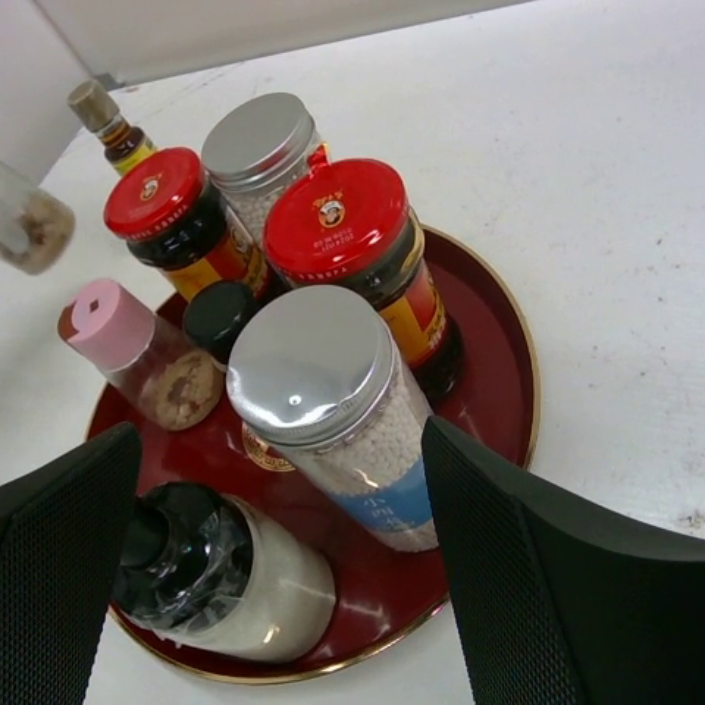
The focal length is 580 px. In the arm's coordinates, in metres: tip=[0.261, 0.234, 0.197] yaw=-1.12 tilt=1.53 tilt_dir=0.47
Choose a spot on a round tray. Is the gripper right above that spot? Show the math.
Round tray: at (382, 605)
Spot straight below the gripper: (450, 600)
Offset right in the image ~ -0.033 m
Offset up in the image ~ -0.001 m
Image right, in the arm's axes = (cos(yaw), sin(yaw)) = (cos(-1.12), sin(-1.12)) = (0.436, -0.900)
Image up, in the arm's axes = (-sin(yaw), cos(yaw)) = (0.900, 0.436)
Move = offset right * image right + offset up * image up = -0.033 * (0.436, -0.900) + (-0.001) * (0.900, 0.436) = (-0.015, 0.029) m
Goal = tip + move = (0.261, 0.234) + (-0.015, 0.029) = (0.246, 0.263) m
Distance to move = sqrt((-0.015)**2 + 0.029**2) = 0.033 m
Lined up (within 0.02 m)? 0.033 >= 0.02, so no
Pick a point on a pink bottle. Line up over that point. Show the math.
Pink bottle: at (168, 378)
Spot straight below the gripper: (450, 600)
Offset right in the image ~ -0.145 m
Offset up in the image ~ 0.139 m
Image right, in the arm's axes = (cos(yaw), sin(yaw)) = (cos(-1.12), sin(-1.12)) = (0.436, -0.900)
Image up, in the arm's axes = (-sin(yaw), cos(yaw)) = (0.900, 0.436)
Move = offset right * image right + offset up * image up = -0.145 * (0.436, -0.900) + 0.139 * (0.900, 0.436) = (0.062, 0.191) m
Goal = tip + move = (0.261, 0.234) + (0.062, 0.191) = (0.323, 0.425) m
Distance to move = sqrt(0.062**2 + 0.191**2) = 0.201 m
Lined up before the move (within 0.02 m)? 0.201 >= 0.02, so no
